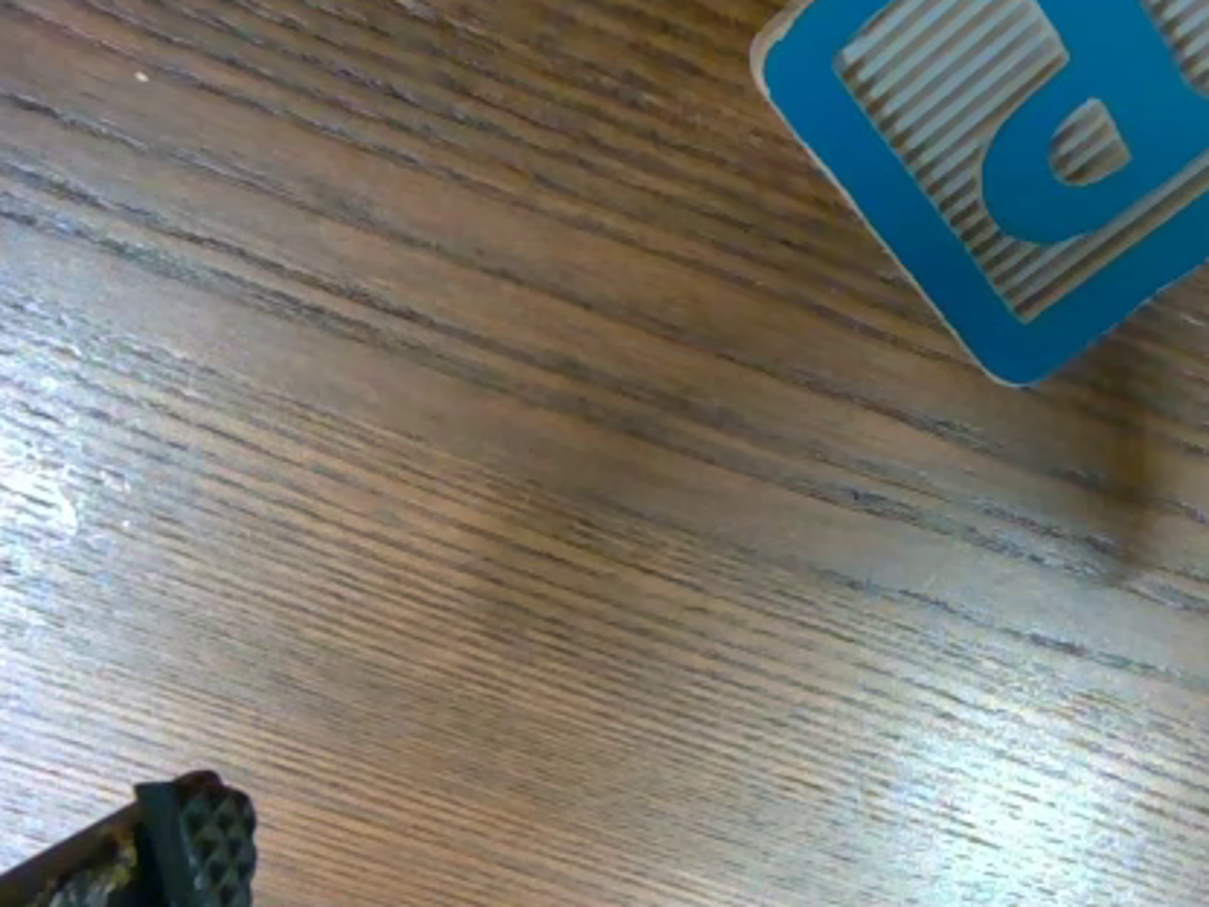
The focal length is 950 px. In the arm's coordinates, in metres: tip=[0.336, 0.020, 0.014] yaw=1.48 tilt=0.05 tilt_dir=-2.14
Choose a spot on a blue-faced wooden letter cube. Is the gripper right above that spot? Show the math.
Blue-faced wooden letter cube: pixel (1068, 117)
Where the gripper would land: (719, 678)
Error right in the image ≈ 0.023 m
Error up in the image ≈ 0.066 m
Image right, in the arm's axes = (cos(yaw), sin(yaw)) = (cos(1.48), sin(1.48)) = (0.091, 0.996)
Image up, in the arm's axes = (-sin(yaw), cos(yaw)) = (-0.996, 0.091)
Move = error right * image right + error up * image up = 0.023 * (0.091, 0.996) + 0.066 * (-0.996, 0.091) = (-0.064, 0.029) m
Target = tip + move = (0.336, 0.020) + (-0.064, 0.029) = (0.272, 0.049) m
Distance to move = sqrt((-0.064)^2 + 0.029^2) = 0.070 m
Lined up (within 0.02 m)? 0.070 >= 0.02, so no
